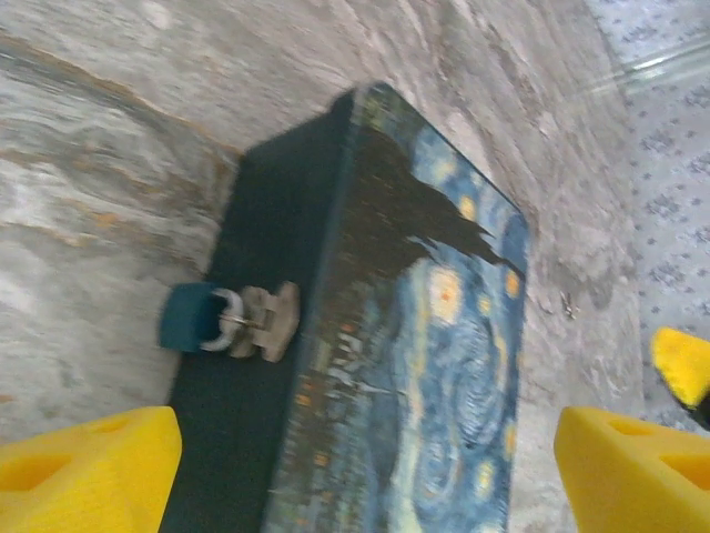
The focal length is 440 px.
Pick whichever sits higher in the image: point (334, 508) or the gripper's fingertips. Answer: The gripper's fingertips are higher in the image.
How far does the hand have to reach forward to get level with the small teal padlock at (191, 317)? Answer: 57 mm.
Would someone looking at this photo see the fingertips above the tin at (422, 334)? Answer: No.
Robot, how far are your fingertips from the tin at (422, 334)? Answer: I'd put it at 62 mm.
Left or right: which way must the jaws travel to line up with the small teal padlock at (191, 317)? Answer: Should be left.
